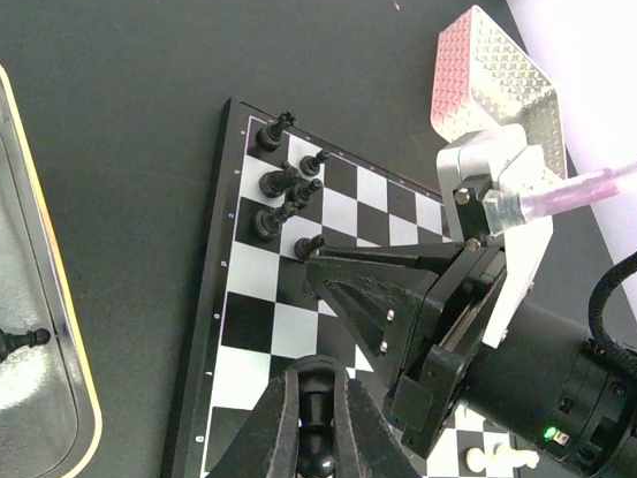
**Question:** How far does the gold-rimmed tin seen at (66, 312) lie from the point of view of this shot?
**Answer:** 17.6 cm, roughly.

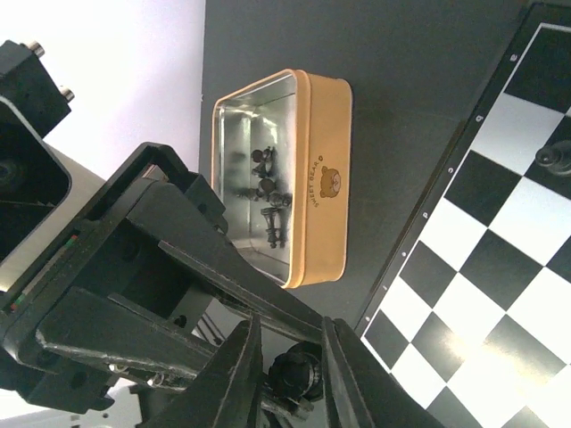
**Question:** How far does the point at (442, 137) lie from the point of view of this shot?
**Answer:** 22.4 cm, roughly.

